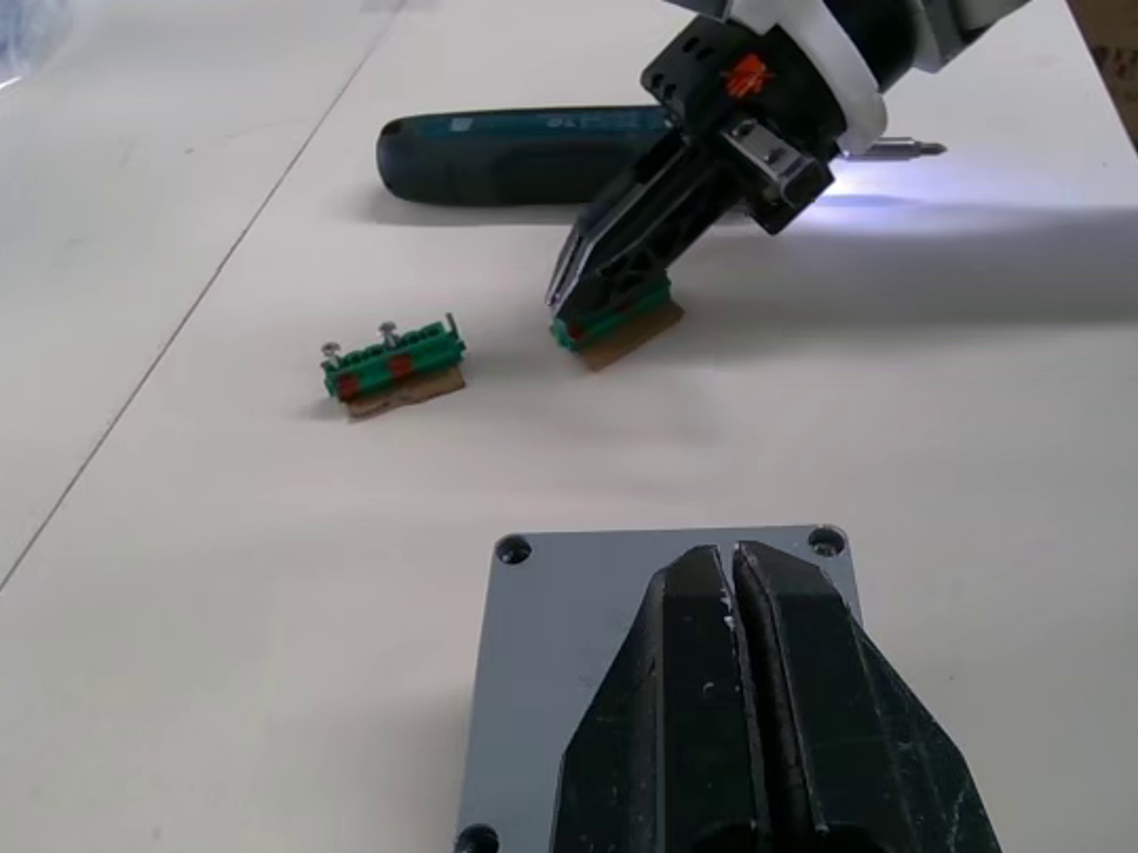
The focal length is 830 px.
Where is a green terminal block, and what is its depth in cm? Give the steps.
Pixel: (366, 370)
Endpoints: (325, 378), (457, 333)
Size in pixels = √((457 - 325)² + (378 - 333)²) = 139 px
Actual size ≈ 4.8 cm
Distance = focal length · actual size / size in pixels = 830 · 4.8 / 139 = 28.7 cm
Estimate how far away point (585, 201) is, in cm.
34.5
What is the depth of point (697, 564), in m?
0.085
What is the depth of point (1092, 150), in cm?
37.1
